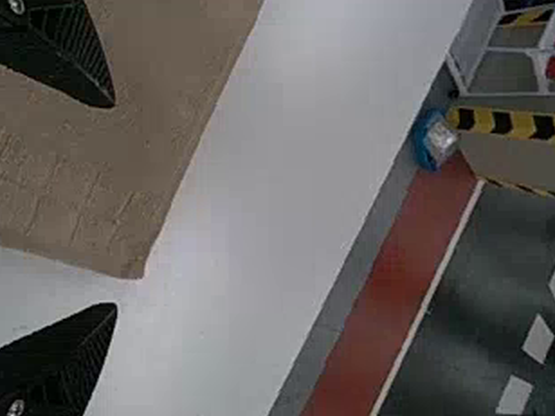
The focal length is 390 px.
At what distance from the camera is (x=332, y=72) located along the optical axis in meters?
0.407

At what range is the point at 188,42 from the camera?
0.294m

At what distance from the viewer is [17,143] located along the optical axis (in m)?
0.237

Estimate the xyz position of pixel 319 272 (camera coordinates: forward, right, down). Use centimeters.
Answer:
(48.3, 5.2, 7.9)

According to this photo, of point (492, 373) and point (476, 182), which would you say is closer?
point (476, 182)

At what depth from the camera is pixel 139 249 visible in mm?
308

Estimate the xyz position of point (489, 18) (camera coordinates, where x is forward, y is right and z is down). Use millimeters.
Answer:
(2119, 1152, -1032)

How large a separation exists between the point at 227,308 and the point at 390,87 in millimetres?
322

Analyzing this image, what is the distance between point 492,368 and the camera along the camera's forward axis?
15.448ft

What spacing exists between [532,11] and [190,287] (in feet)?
8.404

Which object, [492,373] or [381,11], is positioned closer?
[381,11]

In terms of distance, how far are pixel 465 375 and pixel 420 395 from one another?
3.270ft

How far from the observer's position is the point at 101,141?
270 millimetres

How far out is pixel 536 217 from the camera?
4.236 meters

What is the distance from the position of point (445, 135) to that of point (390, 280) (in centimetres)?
95.5

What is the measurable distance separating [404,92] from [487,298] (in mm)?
3975

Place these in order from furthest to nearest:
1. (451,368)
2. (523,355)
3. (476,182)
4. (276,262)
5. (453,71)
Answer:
(523,355) > (451,368) > (476,182) > (453,71) > (276,262)

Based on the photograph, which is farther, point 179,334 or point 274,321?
point 274,321

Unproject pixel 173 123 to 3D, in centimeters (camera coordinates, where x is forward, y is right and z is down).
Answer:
(30.2, -8.1, -6.6)

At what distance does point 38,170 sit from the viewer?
0.249m

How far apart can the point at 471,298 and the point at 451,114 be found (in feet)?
6.636

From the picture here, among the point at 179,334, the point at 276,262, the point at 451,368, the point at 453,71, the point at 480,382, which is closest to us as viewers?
the point at 179,334

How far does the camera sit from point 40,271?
0.898 feet
